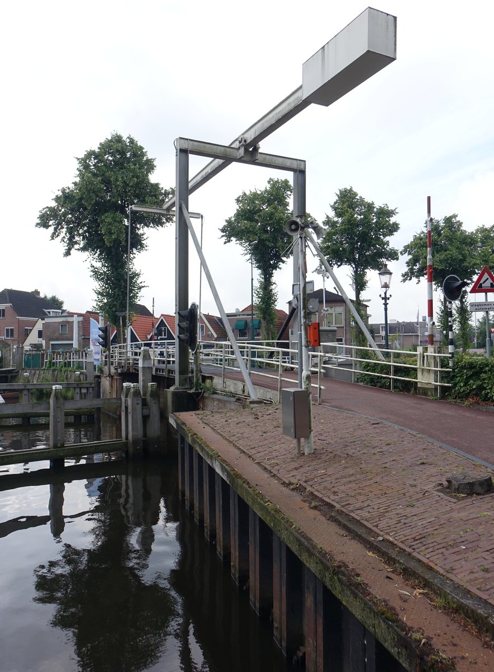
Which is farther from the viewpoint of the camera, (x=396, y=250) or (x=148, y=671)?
(x=396, y=250)

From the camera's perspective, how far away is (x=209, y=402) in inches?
506

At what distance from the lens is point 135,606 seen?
618 centimetres

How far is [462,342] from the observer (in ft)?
95.7

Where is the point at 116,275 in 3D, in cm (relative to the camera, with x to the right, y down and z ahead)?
(-854, -398, 3244)

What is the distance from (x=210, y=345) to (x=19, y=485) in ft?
102

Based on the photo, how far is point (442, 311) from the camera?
3038 cm

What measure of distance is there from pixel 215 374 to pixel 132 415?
2569 millimetres

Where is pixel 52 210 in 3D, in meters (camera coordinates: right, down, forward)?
(-12.61, -8.14, 32.16)

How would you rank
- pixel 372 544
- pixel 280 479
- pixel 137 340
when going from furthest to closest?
pixel 137 340 > pixel 280 479 > pixel 372 544

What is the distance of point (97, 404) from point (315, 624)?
13395mm

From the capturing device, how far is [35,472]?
1294 centimetres

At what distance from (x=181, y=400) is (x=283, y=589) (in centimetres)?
866

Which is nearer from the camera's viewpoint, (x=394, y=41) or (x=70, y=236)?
(x=394, y=41)

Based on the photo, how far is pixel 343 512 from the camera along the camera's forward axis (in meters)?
4.58

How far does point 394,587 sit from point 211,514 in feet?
17.2

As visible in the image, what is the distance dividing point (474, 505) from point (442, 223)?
103 ft

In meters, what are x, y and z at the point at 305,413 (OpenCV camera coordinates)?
(0.73, 0.97, 6.18)

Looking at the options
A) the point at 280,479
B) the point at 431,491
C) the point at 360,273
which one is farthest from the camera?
the point at 360,273

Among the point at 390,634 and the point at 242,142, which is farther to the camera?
the point at 242,142

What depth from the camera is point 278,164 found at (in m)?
14.1

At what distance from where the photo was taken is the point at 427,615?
2.99 metres

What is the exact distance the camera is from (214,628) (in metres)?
5.80
